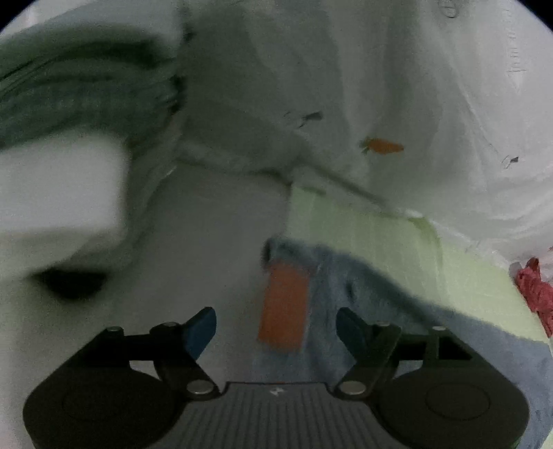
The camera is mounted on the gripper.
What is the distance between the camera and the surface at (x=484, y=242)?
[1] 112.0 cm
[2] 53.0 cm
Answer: [2]
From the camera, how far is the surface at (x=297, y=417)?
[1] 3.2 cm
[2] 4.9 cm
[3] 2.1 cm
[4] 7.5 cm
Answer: [2]
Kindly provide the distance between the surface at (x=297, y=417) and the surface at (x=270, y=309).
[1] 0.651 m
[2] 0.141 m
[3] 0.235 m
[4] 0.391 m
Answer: [3]
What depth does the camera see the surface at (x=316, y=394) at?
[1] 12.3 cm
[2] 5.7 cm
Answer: [2]
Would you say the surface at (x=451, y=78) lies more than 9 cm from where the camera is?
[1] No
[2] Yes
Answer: [2]
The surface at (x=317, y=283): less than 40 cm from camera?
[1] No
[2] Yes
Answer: [2]
